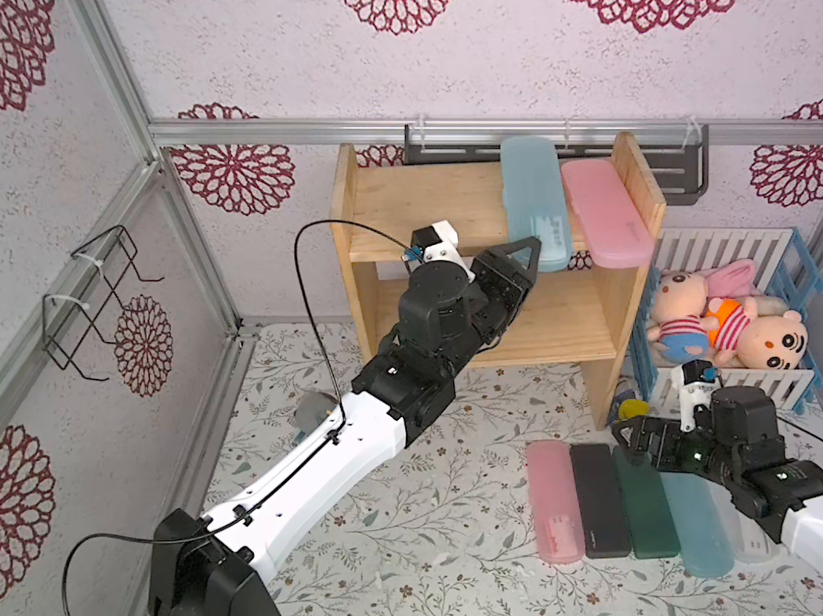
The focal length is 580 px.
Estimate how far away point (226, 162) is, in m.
1.006
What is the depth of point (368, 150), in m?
0.995
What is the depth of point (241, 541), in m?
0.443
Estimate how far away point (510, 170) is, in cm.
81.0
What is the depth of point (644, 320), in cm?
109.9
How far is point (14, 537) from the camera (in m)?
0.703
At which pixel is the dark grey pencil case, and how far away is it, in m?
(605, 509), 0.943 m
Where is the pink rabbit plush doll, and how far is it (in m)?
(680, 332), 1.059 m
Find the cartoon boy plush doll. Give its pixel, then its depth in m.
(737, 334), 1.055 m
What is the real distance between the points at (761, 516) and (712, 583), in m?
0.346
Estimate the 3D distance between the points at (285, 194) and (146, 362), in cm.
37.8
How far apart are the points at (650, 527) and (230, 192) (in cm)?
93.0
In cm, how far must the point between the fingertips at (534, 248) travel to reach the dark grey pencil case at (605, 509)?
46.2
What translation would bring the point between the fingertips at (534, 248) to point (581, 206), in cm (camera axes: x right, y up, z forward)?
6.4, 6.6, 5.0
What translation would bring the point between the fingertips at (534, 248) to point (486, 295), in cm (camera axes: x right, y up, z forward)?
-5.9, -6.7, -7.7
